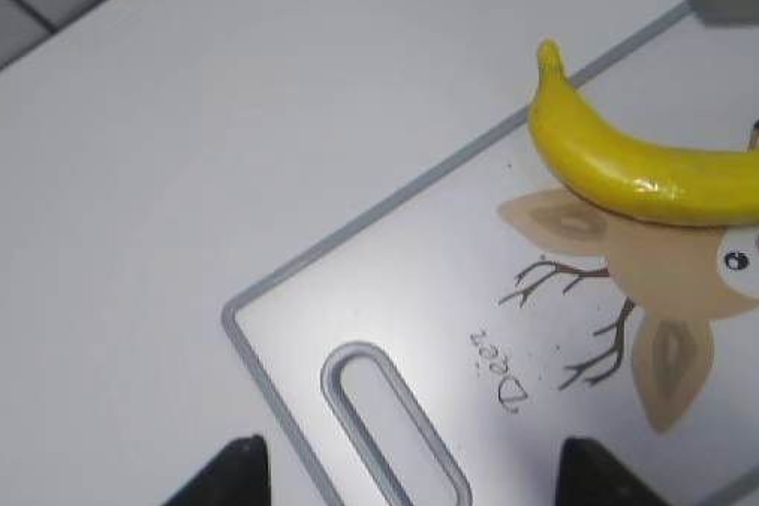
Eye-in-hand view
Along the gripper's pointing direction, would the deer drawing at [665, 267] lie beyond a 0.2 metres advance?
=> yes
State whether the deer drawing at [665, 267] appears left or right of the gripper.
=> right
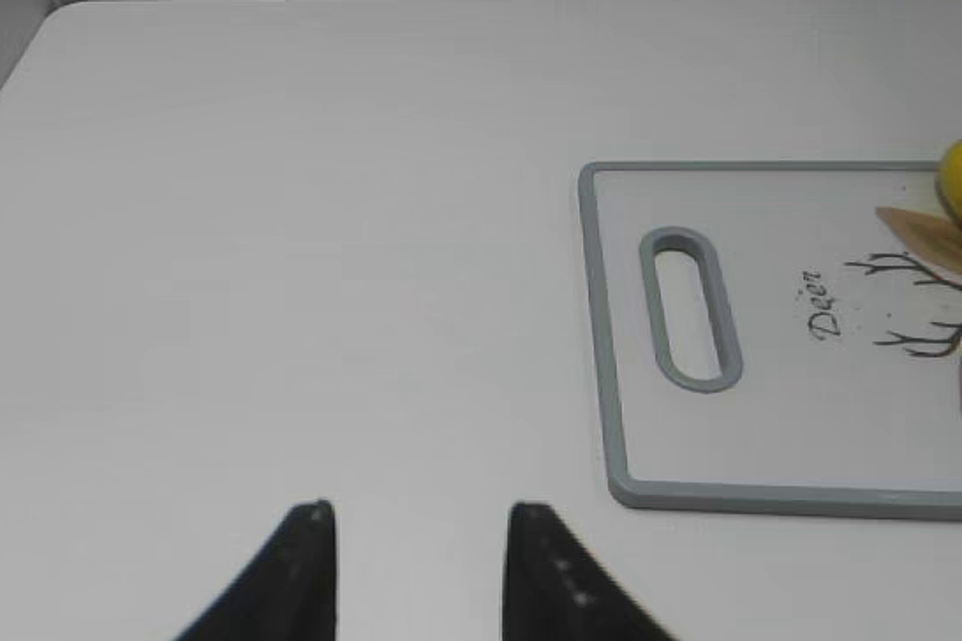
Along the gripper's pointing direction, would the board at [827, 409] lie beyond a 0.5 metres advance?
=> no
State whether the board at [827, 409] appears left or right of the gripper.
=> right
